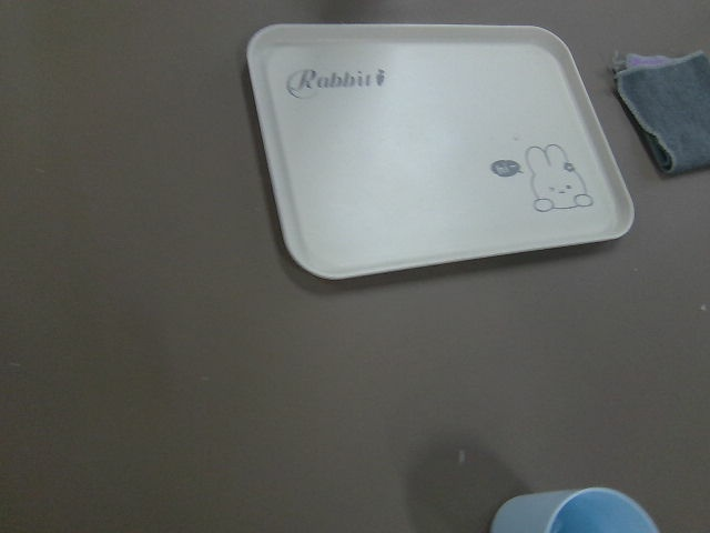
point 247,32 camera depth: 43.2 cm
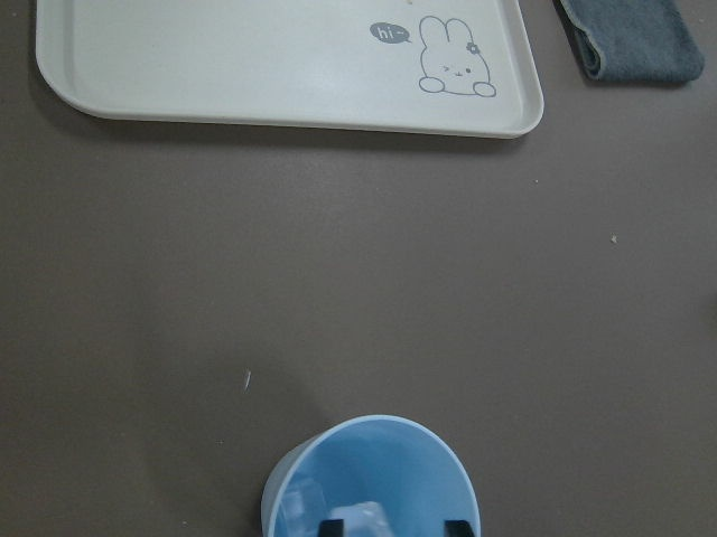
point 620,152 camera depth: 38.7 cm
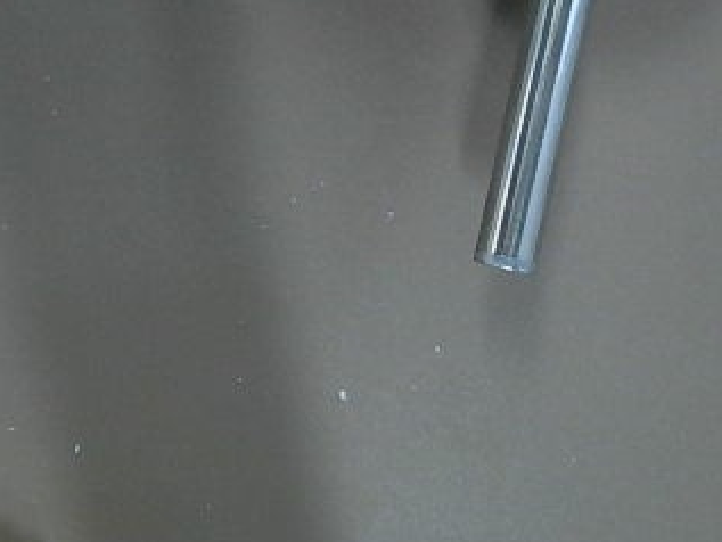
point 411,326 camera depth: 37.5 cm
